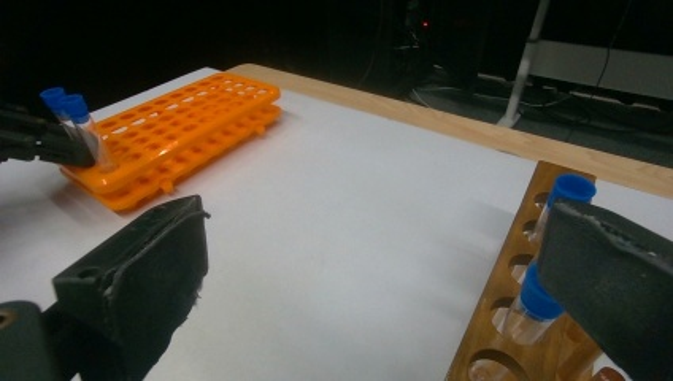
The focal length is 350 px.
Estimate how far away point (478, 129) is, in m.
0.48
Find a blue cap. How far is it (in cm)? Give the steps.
Pixel: (543, 308)
Endpoints: (525, 278), (549, 317)
Size in pixels = sqrt((549 - 525)**2 + (317 - 278)**2) = 46 px
True size ~ 1.7 cm
Distance from the camera = focal length * true size / size in pixels = 350 * 1.7 / 46 = 12.9 cm
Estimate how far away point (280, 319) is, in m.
0.25
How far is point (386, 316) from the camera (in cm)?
24.5
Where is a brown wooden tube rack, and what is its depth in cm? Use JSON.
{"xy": [530, 361], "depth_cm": 13.6}
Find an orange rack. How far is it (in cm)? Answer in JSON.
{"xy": [164, 138], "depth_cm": 36.0}
